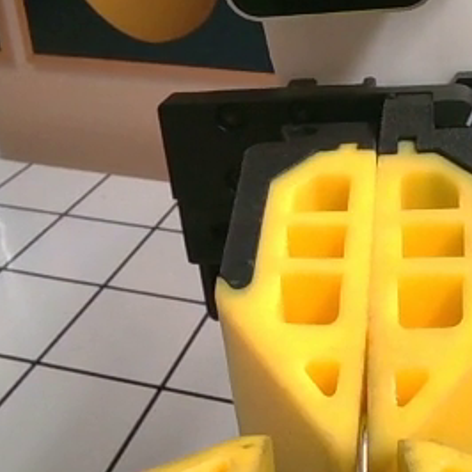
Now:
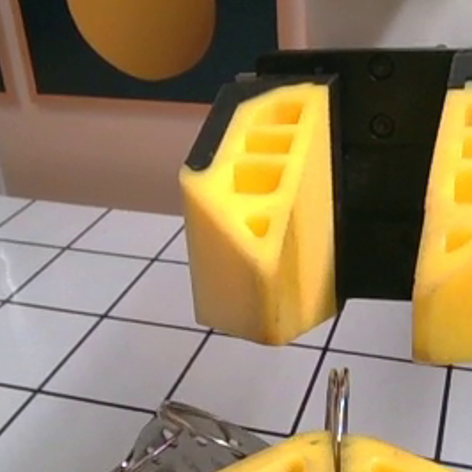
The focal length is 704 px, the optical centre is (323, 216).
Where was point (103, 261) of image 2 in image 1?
[102, 229]
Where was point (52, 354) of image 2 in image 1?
[50, 324]
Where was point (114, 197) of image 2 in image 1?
[113, 162]
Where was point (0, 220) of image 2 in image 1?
out of view
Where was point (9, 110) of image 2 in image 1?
[4, 70]
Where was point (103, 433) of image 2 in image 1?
[105, 407]
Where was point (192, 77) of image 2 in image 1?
[195, 39]
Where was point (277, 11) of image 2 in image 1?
out of view
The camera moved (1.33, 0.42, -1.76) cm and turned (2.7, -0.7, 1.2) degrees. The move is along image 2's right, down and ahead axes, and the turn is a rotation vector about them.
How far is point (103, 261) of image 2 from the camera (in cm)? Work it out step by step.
Same point in image 1: (102, 229)
Lens distortion: small
Without the rotation = (102, 229) rotated by (-2.7, 0.7, -1.2) degrees = (112, 267)
Parallax in x = 112 - 103 = 9 px, too small to triangulate
Depth by eye ≈ 69.7 cm
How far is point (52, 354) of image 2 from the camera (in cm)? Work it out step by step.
Same point in image 1: (50, 324)
Lens distortion: small
Without the rotation = (50, 324) rotated by (-2.7, 0.7, -1.2) degrees = (60, 363)
Parallax in y = 363 - 354 = 9 px, too small to triangulate
Depth by eye ≈ 56.7 cm
